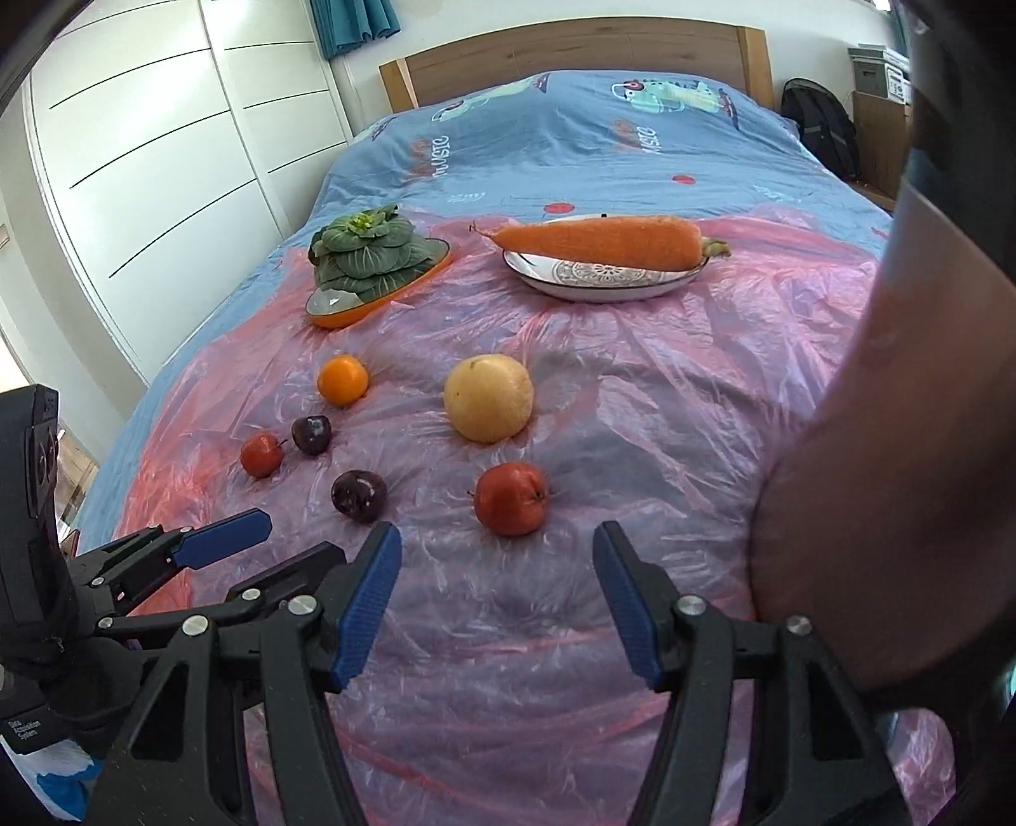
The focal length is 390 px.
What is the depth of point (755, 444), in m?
0.170
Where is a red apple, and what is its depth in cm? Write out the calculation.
Pixel: (509, 500)
Edges: (511, 462), (511, 536)
Span in the image = 536 - 462 = 74 px
Physical span ≈ 3.3 cm
Depth = focal length * physical span / span in the image = 390 * 3.3 / 74 = 17.4 cm
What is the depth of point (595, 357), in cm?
22.4
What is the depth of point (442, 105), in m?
0.935
